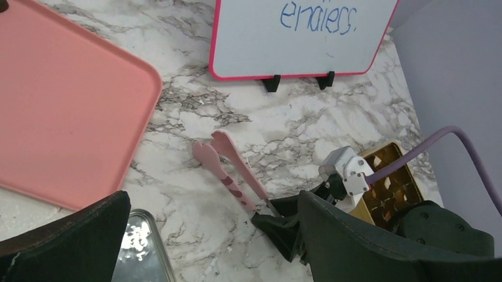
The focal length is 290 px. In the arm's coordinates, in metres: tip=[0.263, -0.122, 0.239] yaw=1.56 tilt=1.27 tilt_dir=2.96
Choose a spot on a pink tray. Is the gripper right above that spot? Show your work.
Pink tray: at (52, 95)
Going straight down, the gripper lands at: (127, 234)
Error right in the image ≈ -0.106 m
Error up in the image ≈ 0.157 m
Image right, in the arm's axes = (cos(yaw), sin(yaw)) = (cos(1.56), sin(1.56)) = (0.011, 1.000)
Image up, in the arm's axes = (-sin(yaw), cos(yaw)) = (-1.000, 0.011)
Move = error right × image right + error up × image up = -0.106 × (0.011, 1.000) + 0.157 × (-1.000, 0.011) = (-0.158, -0.104) m
New position = tip + move = (0.263, -0.122) + (-0.158, -0.104) = (0.105, -0.226) m
Distance to move = √((-0.158)² + (-0.104)²) = 0.189 m
Lined up (within 0.02 m)? 0.189 ≥ 0.02, so no
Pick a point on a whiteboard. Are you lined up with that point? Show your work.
Whiteboard: at (284, 37)
Going straight down, the gripper lands at: (127, 234)
Error right in the image ≈ 0.198 m
Error up in the image ≈ 0.314 m
Image right, in the arm's axes = (cos(yaw), sin(yaw)) = (cos(1.56), sin(1.56)) = (0.011, 1.000)
Image up, in the arm's axes = (-sin(yaw), cos(yaw)) = (-1.000, 0.011)
Move = error right × image right + error up × image up = 0.198 × (0.011, 1.000) + 0.314 × (-1.000, 0.011) = (-0.312, 0.201) m
New position = tip + move = (0.263, -0.122) + (-0.312, 0.201) = (-0.049, 0.079) m
Distance to move = √((-0.312)² + 0.201²) = 0.371 m
Lined up (within 0.02 m)? 0.371 ≥ 0.02, so no
